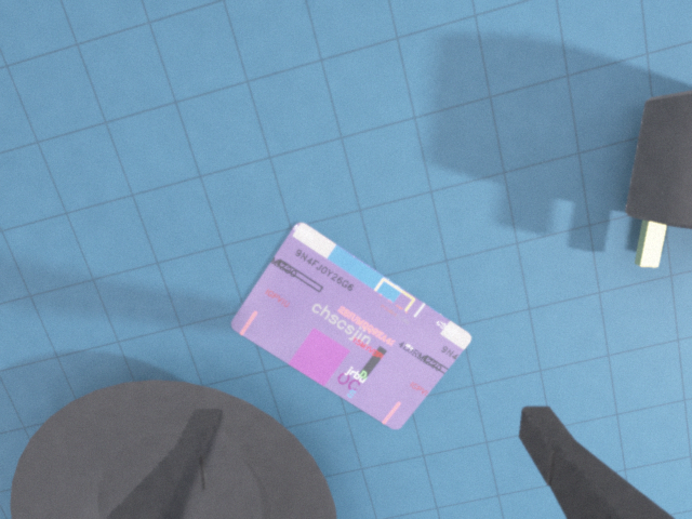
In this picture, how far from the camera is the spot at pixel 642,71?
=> 16.5 cm.
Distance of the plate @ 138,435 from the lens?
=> 19.8 cm.
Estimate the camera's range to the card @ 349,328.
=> 18.9 cm.
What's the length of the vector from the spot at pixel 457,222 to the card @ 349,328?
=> 6.1 cm.
